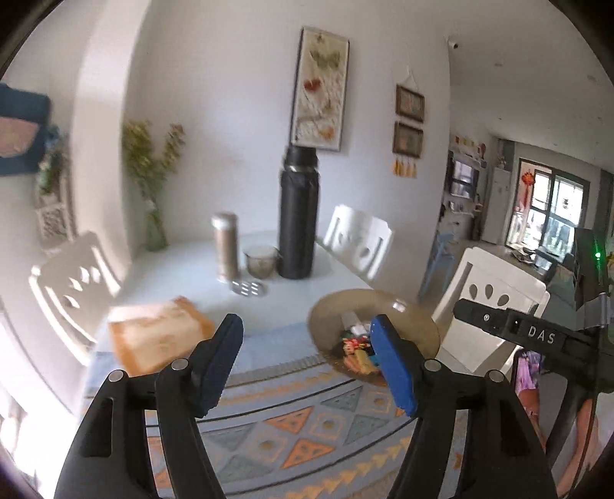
Who's closer to the camera, the patterned mat at x=307, y=422 or the worktop at x=184, y=269?
patterned mat
Between pixel x=350, y=306 and pixel x=343, y=345, which is further from where the shot was taken?
pixel x=350, y=306
What is the direct line distance between the patterned mat at x=307, y=422 and the worktop at x=184, y=269 (cm)?
62.6
Let me check the distance from pixel x=354, y=108 to pixel x=136, y=189. Use cm.
108.8
